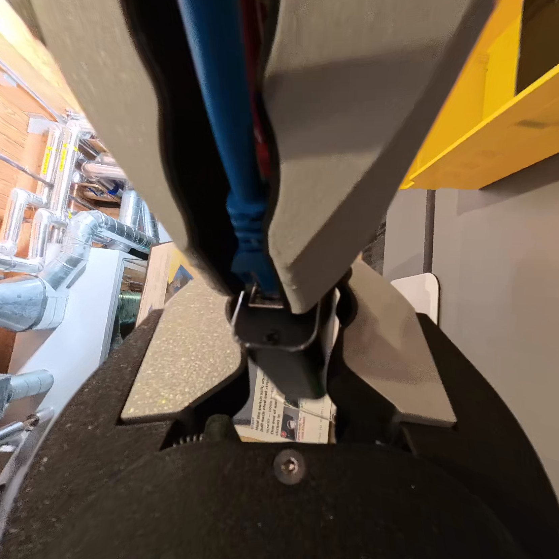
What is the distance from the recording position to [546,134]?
0.203 m

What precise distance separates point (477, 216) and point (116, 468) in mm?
403

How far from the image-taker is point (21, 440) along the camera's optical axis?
248.1cm

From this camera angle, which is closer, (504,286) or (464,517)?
(464,517)

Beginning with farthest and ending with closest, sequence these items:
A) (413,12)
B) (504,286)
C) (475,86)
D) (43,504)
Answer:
(475,86)
(504,286)
(43,504)
(413,12)

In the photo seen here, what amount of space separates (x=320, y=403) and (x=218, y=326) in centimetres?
32.2

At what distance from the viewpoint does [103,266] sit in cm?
267.7

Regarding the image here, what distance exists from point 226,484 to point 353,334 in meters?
0.050

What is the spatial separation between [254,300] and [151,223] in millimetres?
3898

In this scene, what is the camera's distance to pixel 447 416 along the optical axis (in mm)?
60

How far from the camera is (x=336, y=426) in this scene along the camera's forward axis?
1.062ft

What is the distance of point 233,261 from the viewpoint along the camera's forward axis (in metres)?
0.063

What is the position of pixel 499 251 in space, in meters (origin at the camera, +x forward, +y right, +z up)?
(0.285, 0.243, 0.031)

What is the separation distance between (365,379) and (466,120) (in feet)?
1.332

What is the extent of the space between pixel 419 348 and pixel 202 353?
62mm

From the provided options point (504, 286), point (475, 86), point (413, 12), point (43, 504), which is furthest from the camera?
point (475, 86)

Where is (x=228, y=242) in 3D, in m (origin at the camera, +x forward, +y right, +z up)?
(0.063, -0.012, 0.008)

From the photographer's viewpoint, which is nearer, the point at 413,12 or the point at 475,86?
the point at 413,12

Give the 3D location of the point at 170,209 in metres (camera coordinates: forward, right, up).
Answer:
(0.053, -0.021, 0.013)

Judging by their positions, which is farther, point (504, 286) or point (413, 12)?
point (504, 286)

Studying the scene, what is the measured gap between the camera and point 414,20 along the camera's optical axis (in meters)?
0.028

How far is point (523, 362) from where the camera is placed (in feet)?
0.807

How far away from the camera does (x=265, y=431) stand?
0.385 metres
